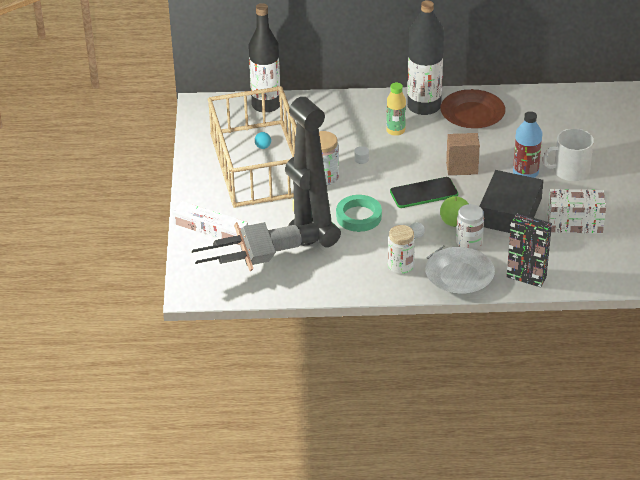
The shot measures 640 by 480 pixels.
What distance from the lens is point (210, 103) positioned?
4.151 m

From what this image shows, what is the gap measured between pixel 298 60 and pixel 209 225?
672 millimetres

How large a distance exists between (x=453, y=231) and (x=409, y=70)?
1.669 feet

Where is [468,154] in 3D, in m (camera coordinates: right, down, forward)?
(0.363, -0.209, 4.069)

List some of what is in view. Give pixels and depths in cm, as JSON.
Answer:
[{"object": "bottle", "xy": [528, 147], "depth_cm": 403.0}]

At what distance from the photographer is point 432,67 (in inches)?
165.42

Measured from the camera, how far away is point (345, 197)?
13.179 feet

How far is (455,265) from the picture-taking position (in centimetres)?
385.8

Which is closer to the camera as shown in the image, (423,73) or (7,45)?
(423,73)

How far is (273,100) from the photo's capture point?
4297 millimetres

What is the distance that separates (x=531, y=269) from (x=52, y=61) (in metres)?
2.669

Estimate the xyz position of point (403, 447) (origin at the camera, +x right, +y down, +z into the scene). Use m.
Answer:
(0.227, 0.565, 4.535)

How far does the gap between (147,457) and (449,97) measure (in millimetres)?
1268

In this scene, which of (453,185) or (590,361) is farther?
(590,361)

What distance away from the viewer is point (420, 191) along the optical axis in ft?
13.301

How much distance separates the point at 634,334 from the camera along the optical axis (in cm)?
484.7

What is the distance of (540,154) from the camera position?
160.34 inches

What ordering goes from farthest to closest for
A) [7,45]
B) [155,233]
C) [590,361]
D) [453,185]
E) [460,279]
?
1. [7,45]
2. [155,233]
3. [590,361]
4. [453,185]
5. [460,279]
